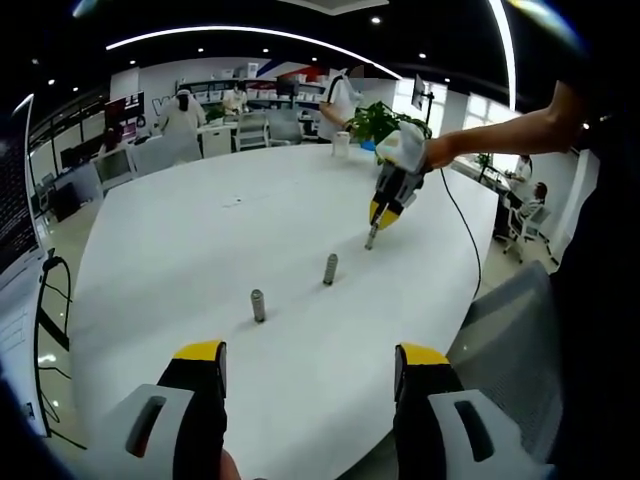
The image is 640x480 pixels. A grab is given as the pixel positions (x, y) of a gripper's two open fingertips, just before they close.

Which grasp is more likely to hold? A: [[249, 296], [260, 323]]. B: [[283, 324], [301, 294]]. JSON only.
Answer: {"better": "A", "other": "misses"}

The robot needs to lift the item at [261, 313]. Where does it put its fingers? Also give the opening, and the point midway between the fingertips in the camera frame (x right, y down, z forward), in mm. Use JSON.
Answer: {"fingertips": [[245, 312], [272, 303]], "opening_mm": 37, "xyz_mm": [-72, 76, 260]}

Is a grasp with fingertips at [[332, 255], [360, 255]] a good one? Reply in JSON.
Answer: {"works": false, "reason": "misses"}

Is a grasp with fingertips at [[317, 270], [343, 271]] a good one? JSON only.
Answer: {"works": true}

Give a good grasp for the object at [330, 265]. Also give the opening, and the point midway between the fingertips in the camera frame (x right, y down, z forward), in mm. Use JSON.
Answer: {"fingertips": [[314, 271], [346, 270]], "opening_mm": 51, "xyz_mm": [24, 34, 327]}

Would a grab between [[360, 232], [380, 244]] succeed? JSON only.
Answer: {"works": true}

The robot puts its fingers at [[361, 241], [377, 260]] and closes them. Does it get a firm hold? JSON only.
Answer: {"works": false, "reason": "misses"}

